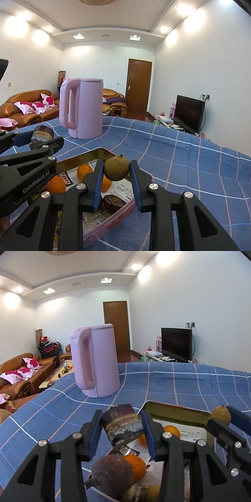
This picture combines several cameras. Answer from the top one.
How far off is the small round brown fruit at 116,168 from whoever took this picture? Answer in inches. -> 4.1in
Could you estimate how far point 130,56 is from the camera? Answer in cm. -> 383.2cm
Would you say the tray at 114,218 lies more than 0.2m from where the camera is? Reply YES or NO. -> NO
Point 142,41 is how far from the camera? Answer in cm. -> 338.2cm
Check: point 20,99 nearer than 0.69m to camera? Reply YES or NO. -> NO
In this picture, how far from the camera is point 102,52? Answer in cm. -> 371.7cm
